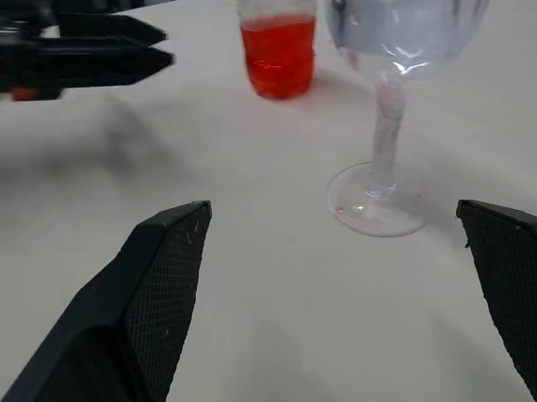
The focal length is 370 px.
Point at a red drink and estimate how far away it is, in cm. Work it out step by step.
Pixel: (279, 53)
Edge pixels: (278, 15), (278, 99)
Size in pixels = 99 - 15 = 84 px
Actual size ≈ 7.2 cm
Depth = focal length · actual size / size in pixels = 370 · 7.2 / 84 = 31.7 cm
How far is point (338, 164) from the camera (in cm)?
26.5
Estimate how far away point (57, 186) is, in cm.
26.3
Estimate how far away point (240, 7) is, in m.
0.306
